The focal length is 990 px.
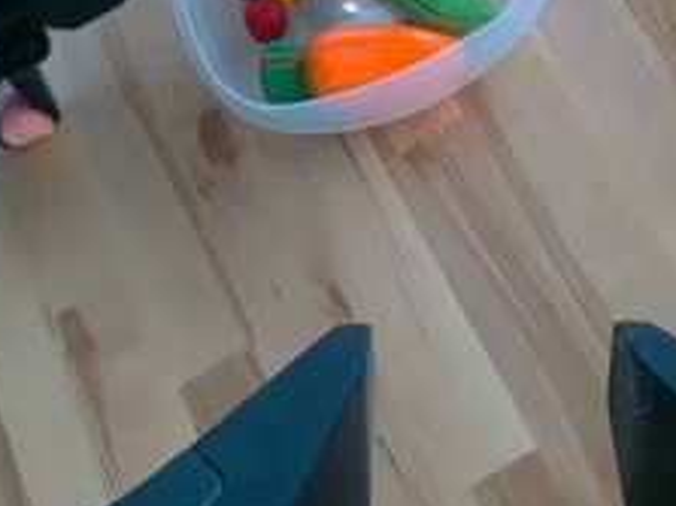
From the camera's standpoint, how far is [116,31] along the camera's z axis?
20.61 inches

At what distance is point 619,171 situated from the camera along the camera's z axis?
42.3cm

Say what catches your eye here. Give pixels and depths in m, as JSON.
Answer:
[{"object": "orange carrot", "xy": [377, 56], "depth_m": 0.439}]

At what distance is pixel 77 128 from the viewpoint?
51.7 cm

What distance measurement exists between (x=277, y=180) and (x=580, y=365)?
0.547 feet

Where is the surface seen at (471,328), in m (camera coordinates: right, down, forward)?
(0.059, 0.033, 0.428)

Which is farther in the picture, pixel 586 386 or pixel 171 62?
pixel 171 62

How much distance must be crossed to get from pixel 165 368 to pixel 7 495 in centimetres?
9.6

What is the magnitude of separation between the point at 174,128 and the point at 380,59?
12.0 cm

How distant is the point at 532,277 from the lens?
42.4 cm

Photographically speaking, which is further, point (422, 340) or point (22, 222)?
point (22, 222)

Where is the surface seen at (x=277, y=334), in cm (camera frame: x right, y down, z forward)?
(-2.6, 3.7, 45.5)

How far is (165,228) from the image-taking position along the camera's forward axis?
0.486 metres

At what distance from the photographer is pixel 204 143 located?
1.611 feet

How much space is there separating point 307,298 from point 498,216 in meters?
0.095

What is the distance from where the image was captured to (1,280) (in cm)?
51.0

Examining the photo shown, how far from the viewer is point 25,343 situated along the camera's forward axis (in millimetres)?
496
